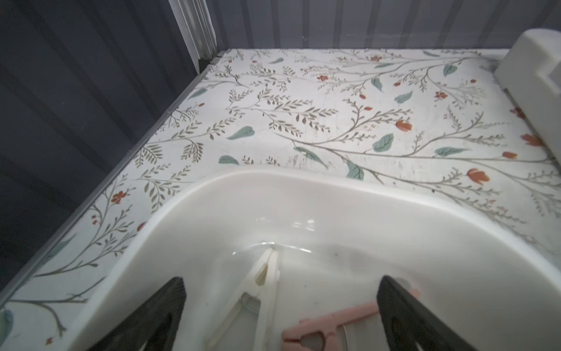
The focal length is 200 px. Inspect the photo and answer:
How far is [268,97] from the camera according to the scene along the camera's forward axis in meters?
0.260

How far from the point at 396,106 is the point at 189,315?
259 millimetres

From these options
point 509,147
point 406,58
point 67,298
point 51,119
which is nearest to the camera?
point 67,298

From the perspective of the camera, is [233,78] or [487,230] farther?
[233,78]

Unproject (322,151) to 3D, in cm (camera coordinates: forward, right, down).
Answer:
(19.3, 4.1, -2.2)

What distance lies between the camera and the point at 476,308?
0.095 meters

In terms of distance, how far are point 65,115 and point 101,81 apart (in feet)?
0.197

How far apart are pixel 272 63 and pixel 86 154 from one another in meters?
0.281

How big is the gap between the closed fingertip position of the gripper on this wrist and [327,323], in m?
0.039

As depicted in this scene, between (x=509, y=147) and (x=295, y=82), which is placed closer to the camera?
(x=509, y=147)

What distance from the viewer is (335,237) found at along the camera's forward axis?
0.116m

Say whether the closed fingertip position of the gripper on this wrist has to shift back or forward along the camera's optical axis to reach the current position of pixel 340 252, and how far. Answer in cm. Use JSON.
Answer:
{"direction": "forward", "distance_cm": 2.9}

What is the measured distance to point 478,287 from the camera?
0.292 ft

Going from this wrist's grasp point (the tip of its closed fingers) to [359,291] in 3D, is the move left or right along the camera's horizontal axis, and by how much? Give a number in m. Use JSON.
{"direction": "right", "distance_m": 0.047}

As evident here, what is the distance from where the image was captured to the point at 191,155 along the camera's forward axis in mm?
208

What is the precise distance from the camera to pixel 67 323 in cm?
12.6

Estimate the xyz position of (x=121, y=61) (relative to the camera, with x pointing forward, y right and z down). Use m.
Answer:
(0.276, -0.223, -0.149)

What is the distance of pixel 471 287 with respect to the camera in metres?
0.091

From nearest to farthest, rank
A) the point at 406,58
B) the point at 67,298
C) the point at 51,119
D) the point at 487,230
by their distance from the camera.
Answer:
1. the point at 487,230
2. the point at 67,298
3. the point at 51,119
4. the point at 406,58

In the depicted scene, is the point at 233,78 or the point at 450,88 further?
the point at 233,78

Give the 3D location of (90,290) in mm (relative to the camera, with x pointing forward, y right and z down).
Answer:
(137, -133, 75)

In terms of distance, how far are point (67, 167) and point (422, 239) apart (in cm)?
34.7

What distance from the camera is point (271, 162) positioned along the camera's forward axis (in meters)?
0.192

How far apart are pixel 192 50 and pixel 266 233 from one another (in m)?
0.417

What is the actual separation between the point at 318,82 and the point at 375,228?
22.2 cm

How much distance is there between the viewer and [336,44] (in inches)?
14.32

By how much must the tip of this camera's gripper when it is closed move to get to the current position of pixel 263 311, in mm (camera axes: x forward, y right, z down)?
(19, -10, 24)
